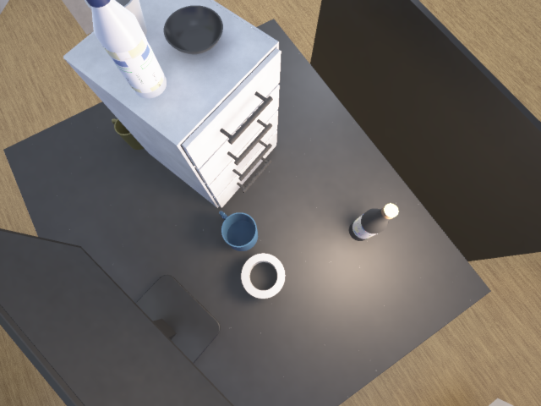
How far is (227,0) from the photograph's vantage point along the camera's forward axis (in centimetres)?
226.1

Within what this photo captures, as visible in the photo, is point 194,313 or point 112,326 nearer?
point 112,326

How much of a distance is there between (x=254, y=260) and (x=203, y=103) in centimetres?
42.4

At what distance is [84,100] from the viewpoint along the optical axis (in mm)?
2004

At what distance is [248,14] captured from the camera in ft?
7.287

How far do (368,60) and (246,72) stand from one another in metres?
0.746

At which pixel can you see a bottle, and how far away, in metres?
(372, 222), 0.680 metres

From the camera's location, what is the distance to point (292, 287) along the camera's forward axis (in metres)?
0.794

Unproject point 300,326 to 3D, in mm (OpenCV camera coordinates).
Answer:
(79, 325, 766)

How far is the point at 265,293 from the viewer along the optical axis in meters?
0.744

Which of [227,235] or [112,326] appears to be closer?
[112,326]

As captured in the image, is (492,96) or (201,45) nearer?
(201,45)

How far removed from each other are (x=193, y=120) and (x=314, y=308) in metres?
0.569

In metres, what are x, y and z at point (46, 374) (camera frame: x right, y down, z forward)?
(-0.254, 0.194, 0.329)

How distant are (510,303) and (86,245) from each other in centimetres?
209.3

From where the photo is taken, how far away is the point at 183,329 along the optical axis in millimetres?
754

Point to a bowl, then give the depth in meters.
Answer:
(193,30), 0.545 meters

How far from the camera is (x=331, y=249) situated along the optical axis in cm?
82.3

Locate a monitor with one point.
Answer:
[102, 329]

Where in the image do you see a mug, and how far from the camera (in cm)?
[239,231], 83.3 cm

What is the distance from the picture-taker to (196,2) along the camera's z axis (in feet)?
1.867
